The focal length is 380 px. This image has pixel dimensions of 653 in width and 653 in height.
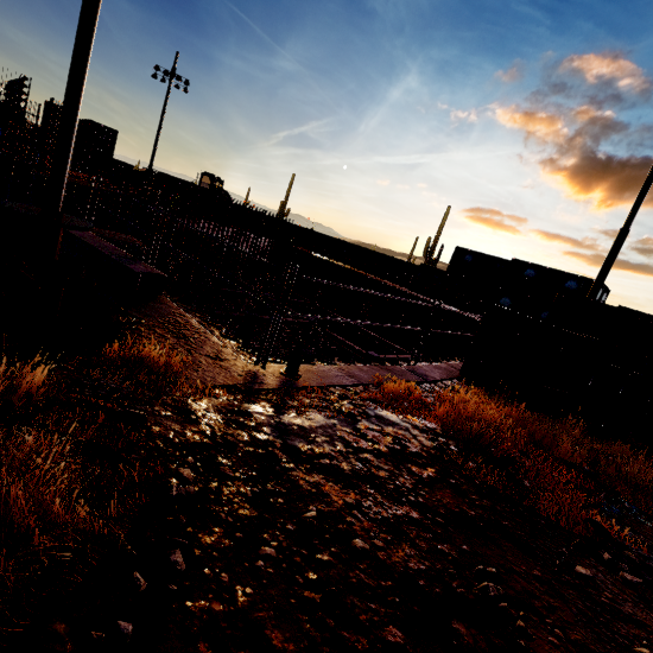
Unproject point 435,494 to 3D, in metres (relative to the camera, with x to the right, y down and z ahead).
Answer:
(0.97, 1.50, 3.50)

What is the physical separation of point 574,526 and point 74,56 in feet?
38.1

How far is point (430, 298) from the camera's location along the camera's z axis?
32.0 meters

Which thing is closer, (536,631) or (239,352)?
(536,631)

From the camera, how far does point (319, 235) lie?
40569 millimetres

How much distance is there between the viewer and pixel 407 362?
8045 millimetres

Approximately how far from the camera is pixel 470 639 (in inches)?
87.5

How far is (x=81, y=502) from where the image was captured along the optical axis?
76.2 inches

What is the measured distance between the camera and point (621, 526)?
14.0 feet

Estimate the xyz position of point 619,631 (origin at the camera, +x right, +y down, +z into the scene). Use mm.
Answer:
(1974, 2058, 2727)

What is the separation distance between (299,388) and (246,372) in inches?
27.3

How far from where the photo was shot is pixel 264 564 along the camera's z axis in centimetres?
218

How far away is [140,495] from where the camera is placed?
7.20ft

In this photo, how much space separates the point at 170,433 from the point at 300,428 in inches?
51.3

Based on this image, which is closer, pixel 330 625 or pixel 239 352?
pixel 330 625

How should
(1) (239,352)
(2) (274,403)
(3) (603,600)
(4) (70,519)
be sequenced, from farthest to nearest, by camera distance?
(1) (239,352)
(2) (274,403)
(3) (603,600)
(4) (70,519)

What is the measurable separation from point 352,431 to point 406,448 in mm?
612

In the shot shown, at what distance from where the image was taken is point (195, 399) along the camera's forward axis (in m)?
3.51

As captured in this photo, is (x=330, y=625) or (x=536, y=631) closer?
(x=330, y=625)

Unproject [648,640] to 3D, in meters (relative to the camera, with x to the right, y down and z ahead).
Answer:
(2.19, 2.14, 2.76)

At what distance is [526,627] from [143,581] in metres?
2.29

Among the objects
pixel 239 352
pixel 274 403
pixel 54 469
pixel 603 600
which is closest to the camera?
pixel 54 469

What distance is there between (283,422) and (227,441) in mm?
735
